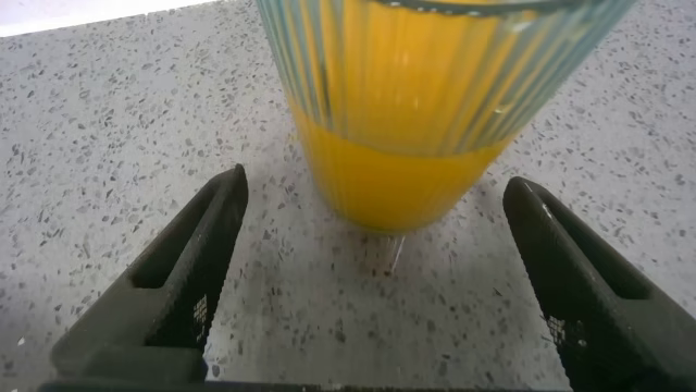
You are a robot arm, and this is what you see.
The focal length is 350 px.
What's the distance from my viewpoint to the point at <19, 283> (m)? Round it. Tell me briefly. Maybe 0.14 m.
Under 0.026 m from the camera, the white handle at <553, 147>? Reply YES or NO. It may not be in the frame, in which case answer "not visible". not visible
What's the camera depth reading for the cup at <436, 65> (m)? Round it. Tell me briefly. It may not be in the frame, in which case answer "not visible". Roughly 0.06 m.
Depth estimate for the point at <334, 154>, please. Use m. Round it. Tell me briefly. It's about 0.10 m away.
